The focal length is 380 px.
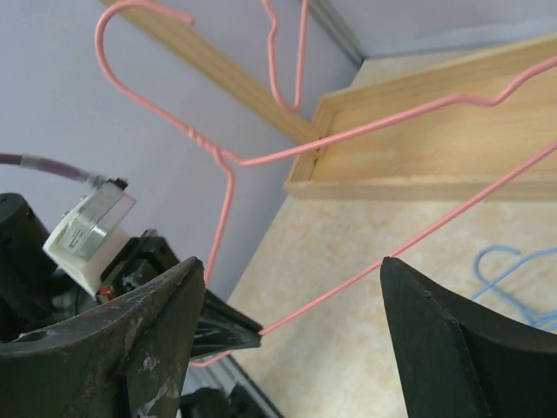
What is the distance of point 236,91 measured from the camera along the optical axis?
2.174ft

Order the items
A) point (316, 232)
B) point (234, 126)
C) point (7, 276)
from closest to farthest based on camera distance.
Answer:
point (7, 276) < point (316, 232) < point (234, 126)

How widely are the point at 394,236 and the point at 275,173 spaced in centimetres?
36.5

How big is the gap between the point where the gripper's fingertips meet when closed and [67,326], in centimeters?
8.3

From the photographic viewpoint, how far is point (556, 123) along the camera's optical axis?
0.476 meters

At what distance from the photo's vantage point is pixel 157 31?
1.897 feet

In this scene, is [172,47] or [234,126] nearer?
[172,47]

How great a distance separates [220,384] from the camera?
707 mm

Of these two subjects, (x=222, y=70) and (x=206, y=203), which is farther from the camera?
(x=206, y=203)

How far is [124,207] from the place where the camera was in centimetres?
27.0

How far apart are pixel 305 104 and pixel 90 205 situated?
26.83 inches

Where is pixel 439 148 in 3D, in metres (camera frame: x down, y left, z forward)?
(-0.099, -0.262, 0.596)

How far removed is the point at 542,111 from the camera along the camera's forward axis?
0.496 metres

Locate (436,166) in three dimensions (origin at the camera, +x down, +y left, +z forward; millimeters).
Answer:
(-67, -252, 583)

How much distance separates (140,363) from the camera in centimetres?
9.1

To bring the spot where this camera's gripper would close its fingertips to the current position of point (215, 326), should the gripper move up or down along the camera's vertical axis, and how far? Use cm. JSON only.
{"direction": "down", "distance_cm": 7.4}

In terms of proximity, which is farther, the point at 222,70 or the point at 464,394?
the point at 222,70

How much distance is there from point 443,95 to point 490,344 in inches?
26.23

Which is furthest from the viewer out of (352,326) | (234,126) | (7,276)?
(234,126)

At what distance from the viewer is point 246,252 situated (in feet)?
2.868

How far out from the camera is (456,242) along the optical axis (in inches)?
19.92

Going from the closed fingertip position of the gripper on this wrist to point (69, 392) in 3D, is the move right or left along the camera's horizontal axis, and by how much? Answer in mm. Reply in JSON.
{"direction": "left", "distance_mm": 41}

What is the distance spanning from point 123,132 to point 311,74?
428mm

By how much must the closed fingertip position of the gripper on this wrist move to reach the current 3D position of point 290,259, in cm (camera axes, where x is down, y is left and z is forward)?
(7.7, -1.7, 58.3)

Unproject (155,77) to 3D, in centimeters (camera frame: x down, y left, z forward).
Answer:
(-23.7, 22.1, 69.3)

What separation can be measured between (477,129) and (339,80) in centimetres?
42.4

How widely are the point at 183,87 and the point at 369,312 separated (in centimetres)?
52.3
